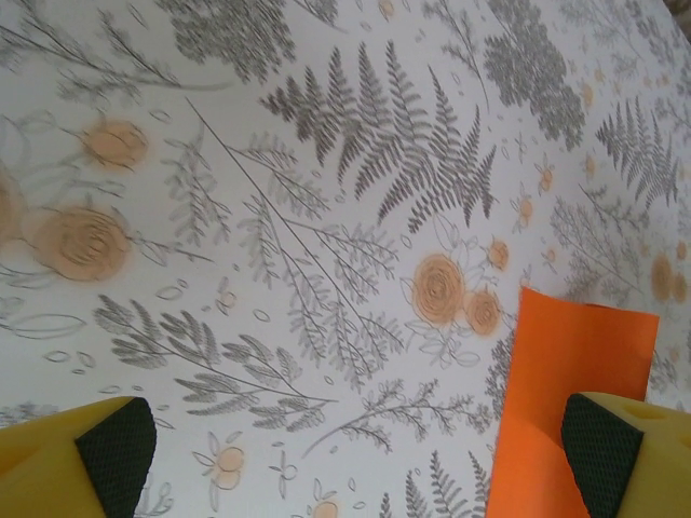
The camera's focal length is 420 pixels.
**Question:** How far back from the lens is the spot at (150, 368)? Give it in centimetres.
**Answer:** 16.2

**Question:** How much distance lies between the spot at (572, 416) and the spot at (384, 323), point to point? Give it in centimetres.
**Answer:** 13.6

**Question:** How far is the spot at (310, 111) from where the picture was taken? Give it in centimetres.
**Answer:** 20.3

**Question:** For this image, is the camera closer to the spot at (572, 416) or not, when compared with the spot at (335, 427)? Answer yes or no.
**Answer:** yes

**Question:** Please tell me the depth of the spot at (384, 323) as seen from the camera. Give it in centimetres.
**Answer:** 22.2

